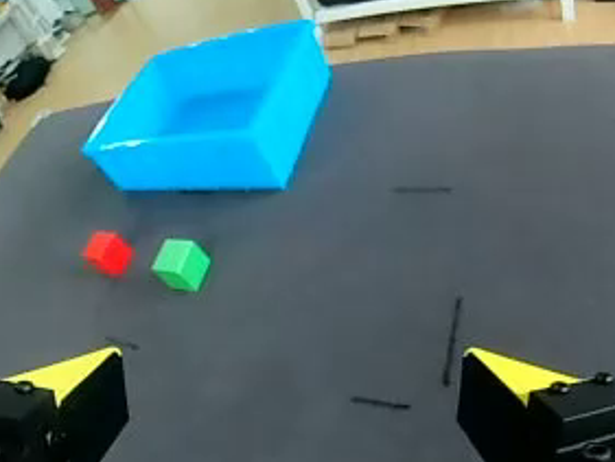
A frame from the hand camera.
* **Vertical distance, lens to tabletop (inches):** 10
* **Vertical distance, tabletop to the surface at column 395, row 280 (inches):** 0
